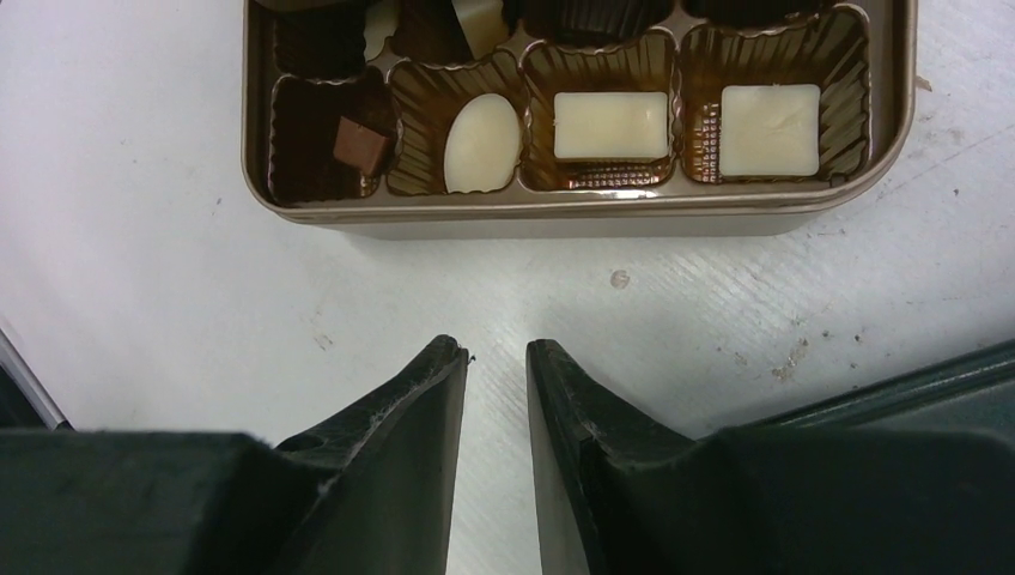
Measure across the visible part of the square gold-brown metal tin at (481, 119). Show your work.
Physical size ~ 18.2 cm
Edges: (243, 119), (912, 119)
Size in pixels = 912 - 243 = 669 px
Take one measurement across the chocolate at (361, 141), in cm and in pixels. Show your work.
Physical size ~ 1.4 cm
Edges: (351, 165), (368, 128)
Size in pixels = sqrt((368 - 351)**2 + (165 - 128)**2) = 41 px
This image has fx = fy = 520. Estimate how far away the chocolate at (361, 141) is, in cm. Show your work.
Distance from the camera = focal length * physical size / size in pixels = 520 * 1.4 / 41 = 17.8 cm
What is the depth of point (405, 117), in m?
0.17
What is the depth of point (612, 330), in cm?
18.7
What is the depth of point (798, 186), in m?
0.12
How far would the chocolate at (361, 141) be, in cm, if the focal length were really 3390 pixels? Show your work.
Distance from the camera = focal length * physical size / size in pixels = 3390 * 1.4 / 41 = 115.8 cm
